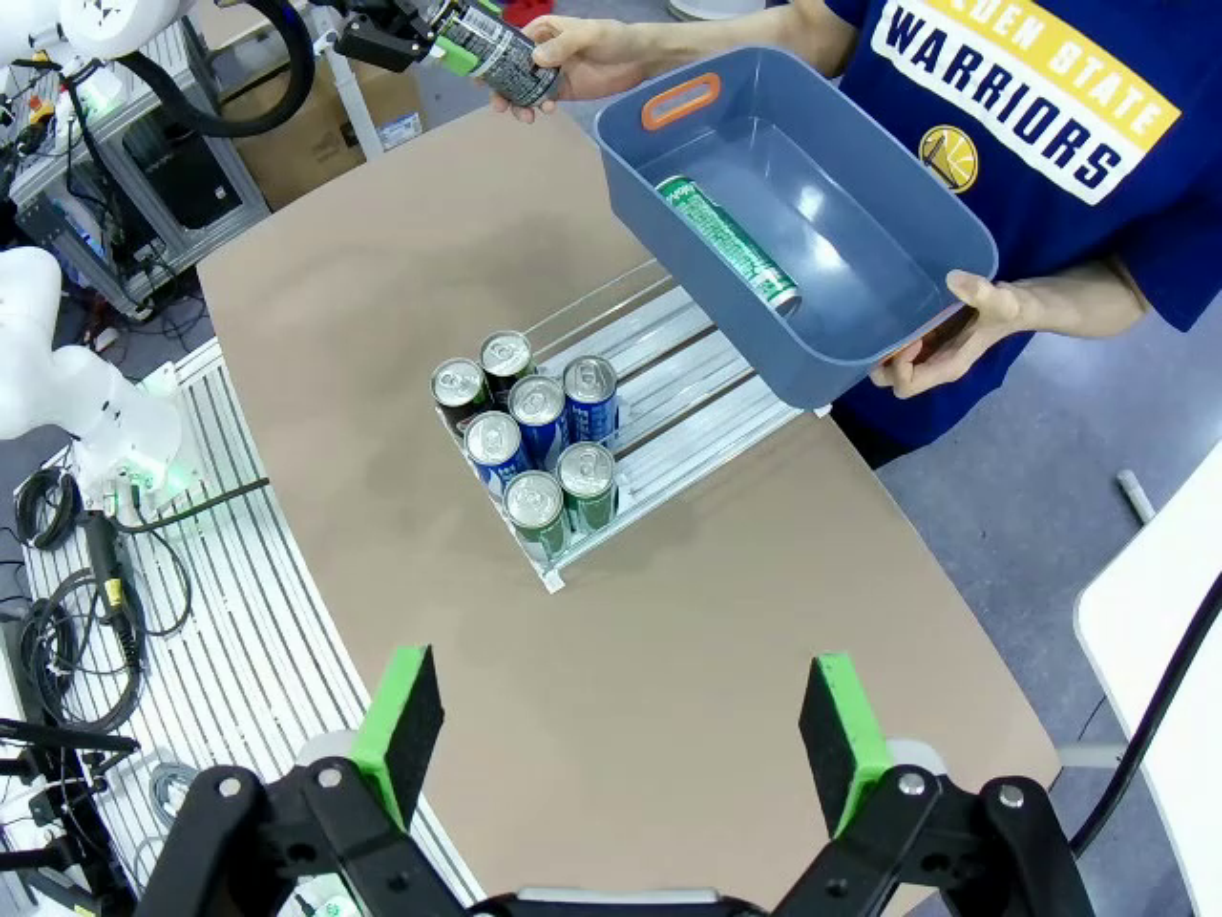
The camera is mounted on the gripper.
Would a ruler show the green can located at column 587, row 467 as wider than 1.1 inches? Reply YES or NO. YES
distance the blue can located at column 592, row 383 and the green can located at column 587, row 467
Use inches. Approximately 3.3 inches.
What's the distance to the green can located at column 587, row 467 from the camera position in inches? It's 23.5 inches away.
